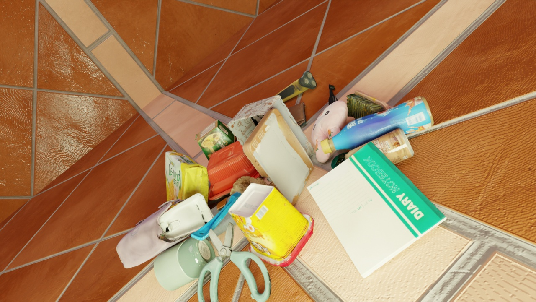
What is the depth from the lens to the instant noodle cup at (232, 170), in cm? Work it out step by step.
Edge pixels: (208, 199), (258, 172)
True span parallel to the image plane ≈ 15.3 cm
Apparent span = √((258 − 208)² + (199 − 172)²) = 57 px
Focal length ≈ 380 px
Distance = focal length × true span ÷ apparent span = 380 × 15.3 ÷ 57 = 102.0 cm
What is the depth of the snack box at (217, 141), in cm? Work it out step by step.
Edge pixels: (201, 150), (230, 130)
True span parallel to the image plane ≈ 10.8 cm
Apparent span = √((230 − 201)² + (150 − 130)²) = 35 px
Distance = focal length × true span ÷ apparent span = 380 × 10.8 ÷ 35 = 117.3 cm
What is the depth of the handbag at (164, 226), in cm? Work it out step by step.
Edge pixels: (118, 255), (206, 202)
True span parallel to the image plane ≈ 23.4 cm
Apparent span = √((206 − 118)² + (255 − 202)²) = 103 px
Distance = focal length × true span ÷ apparent span = 380 × 23.4 ÷ 103 = 86.3 cm
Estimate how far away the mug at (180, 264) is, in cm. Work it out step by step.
Edge pixels: (156, 278), (213, 247)
True span parallel to the image plane ≈ 13.7 cm
Apparent span = √((213 − 156)² + (278 − 247)²) = 65 px
Distance = focal length × true span ÷ apparent span = 380 × 13.7 ÷ 65 = 80.1 cm
